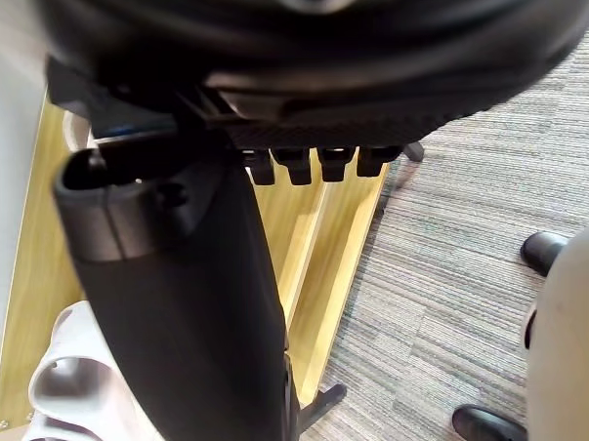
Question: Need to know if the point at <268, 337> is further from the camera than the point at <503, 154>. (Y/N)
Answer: N.

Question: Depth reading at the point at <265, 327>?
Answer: 61 millimetres.

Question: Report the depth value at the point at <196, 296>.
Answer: 50 millimetres.

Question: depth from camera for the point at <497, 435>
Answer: 464 millimetres.

